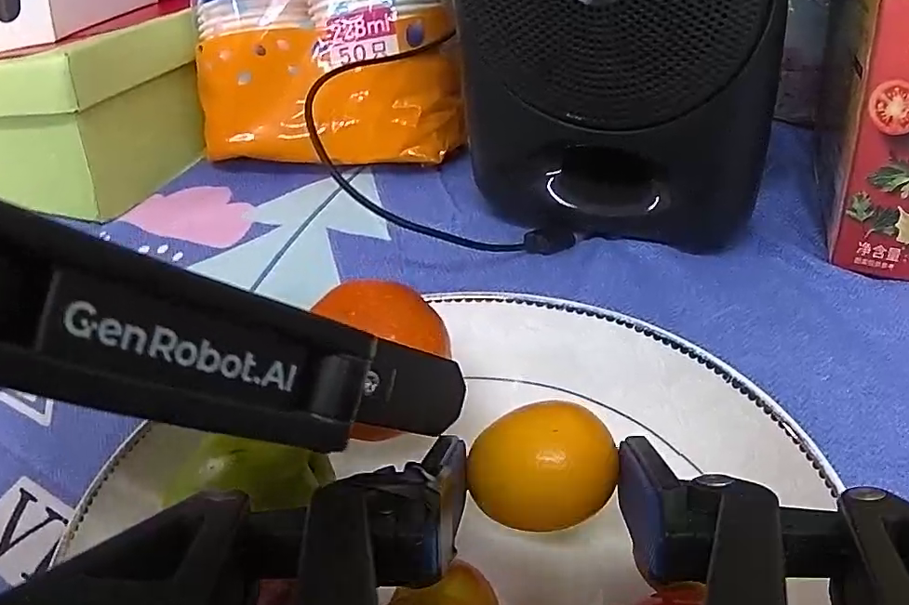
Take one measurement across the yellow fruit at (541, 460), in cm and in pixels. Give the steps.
Physical size ≈ 2.6 cm
Opposite edges: (532, 404), (553, 531)
Apparent size = √((553 - 532)² + (531 - 404)²) = 129 px
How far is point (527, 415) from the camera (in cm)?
13.5
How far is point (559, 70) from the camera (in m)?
0.240
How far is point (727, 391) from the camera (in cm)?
17.5
